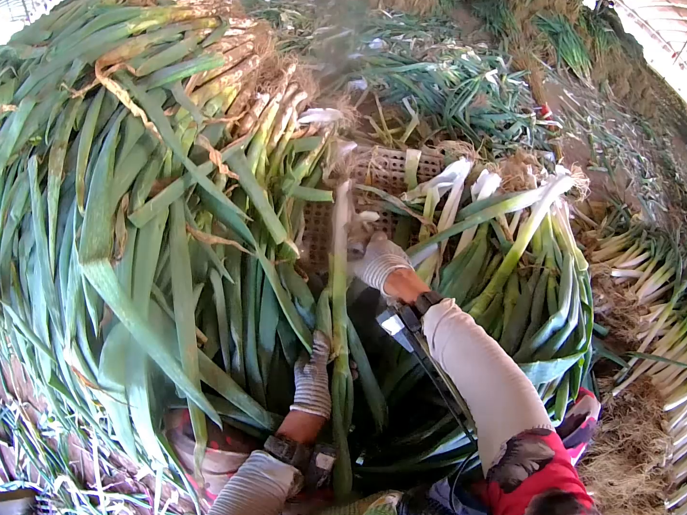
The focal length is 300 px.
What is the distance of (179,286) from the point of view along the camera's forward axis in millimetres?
325

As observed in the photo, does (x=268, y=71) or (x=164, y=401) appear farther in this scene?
(x=268, y=71)

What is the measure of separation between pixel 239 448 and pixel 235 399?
7.8 centimetres

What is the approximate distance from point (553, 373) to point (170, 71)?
675mm

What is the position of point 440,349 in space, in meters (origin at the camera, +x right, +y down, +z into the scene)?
(0.125, 0.122, 0.361)

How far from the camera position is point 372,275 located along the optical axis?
1.462ft

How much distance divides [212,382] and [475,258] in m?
0.499

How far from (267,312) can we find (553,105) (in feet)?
6.523

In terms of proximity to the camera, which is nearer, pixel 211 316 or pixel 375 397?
pixel 211 316

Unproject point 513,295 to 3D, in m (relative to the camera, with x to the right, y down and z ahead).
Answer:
(0.316, 0.077, 0.486)

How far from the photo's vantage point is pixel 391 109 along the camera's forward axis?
1.146 m

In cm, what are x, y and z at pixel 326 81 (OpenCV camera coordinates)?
(-8.5, -82.6, 121.7)

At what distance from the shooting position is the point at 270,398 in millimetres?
432

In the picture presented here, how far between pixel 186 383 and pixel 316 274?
360 millimetres

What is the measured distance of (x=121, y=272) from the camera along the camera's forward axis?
0.256 m

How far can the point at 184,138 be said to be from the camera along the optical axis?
397mm

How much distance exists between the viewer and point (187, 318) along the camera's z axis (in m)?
0.323

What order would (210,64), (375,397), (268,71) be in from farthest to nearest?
(268,71)
(375,397)
(210,64)

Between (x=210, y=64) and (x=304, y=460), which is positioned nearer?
(x=210, y=64)

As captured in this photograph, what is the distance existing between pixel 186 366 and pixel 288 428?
15.5cm

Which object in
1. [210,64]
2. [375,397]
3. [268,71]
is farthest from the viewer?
[268,71]

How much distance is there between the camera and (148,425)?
26.3cm

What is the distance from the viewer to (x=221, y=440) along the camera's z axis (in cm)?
31.6
